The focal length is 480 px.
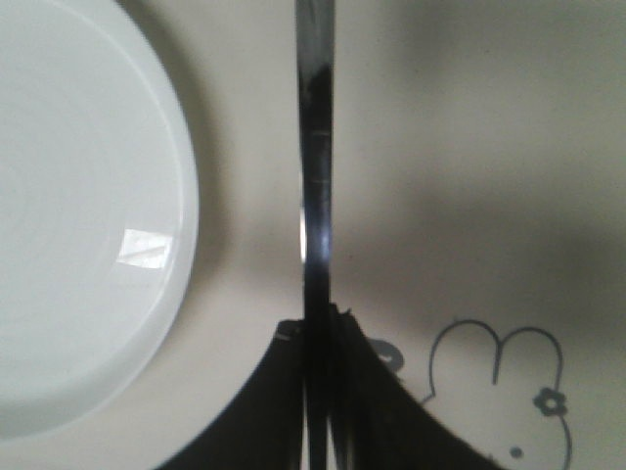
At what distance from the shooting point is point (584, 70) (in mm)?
169

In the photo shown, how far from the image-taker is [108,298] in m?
0.190

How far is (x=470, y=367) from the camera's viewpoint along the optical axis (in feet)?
0.604

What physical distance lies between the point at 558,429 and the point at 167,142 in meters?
0.181

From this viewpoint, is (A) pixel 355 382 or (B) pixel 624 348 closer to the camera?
(A) pixel 355 382

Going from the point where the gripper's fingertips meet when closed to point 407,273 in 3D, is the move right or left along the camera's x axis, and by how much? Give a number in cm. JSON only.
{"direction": "right", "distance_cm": 3.4}

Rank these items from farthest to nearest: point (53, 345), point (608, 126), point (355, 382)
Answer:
point (53, 345)
point (608, 126)
point (355, 382)

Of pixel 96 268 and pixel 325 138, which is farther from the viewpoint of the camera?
pixel 96 268

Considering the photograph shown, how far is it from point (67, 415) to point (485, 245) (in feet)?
0.572

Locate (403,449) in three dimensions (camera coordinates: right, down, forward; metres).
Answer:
(0.012, 0.030, 0.064)

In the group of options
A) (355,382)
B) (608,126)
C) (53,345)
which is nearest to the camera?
(355,382)

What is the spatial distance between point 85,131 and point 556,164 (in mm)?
174

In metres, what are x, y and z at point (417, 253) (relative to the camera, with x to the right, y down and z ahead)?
(0.040, 0.011, 0.181)

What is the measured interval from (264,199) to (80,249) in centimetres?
7.5

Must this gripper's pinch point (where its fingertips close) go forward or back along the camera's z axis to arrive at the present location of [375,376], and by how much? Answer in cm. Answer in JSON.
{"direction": "back", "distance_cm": 3.2}

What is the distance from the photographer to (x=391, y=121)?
177mm

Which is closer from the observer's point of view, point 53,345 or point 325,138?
point 325,138

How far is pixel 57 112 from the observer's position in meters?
0.186

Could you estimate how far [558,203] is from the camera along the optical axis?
0.175 meters

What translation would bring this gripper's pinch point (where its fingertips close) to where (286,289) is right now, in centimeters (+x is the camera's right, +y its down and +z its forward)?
(-1.2, -0.6, 7.0)

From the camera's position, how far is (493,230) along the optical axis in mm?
178

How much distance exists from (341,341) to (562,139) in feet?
0.405

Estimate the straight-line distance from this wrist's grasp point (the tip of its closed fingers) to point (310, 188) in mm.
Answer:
46

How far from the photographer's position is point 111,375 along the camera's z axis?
188mm

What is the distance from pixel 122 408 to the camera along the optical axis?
7.83 inches

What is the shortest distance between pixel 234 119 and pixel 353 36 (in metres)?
0.053

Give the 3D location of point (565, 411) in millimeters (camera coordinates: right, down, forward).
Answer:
(96, 70, 182)
